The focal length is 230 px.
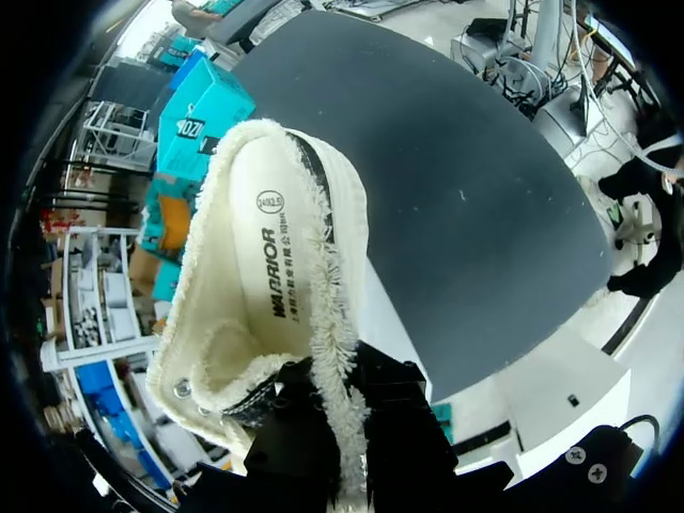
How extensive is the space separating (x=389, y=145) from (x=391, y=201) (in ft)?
0.323

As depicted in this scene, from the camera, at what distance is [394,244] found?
33.4 centimetres

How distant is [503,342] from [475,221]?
0.188m

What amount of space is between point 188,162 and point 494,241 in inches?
28.26

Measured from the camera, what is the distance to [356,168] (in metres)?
0.358

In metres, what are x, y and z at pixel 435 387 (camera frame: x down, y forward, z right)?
(0.199, 0.305, 0.139)

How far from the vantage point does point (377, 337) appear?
13.44 inches

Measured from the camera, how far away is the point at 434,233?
0.311 meters

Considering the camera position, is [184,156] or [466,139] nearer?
[466,139]

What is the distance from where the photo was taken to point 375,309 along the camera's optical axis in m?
0.344

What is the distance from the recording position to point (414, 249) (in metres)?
0.323

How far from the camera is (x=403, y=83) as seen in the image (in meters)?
0.316

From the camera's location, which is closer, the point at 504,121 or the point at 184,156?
the point at 504,121

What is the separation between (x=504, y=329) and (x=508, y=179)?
0.743ft

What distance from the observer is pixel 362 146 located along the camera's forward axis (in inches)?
13.83

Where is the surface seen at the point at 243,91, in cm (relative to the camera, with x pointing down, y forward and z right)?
(-49.7, 45.8, -30.5)
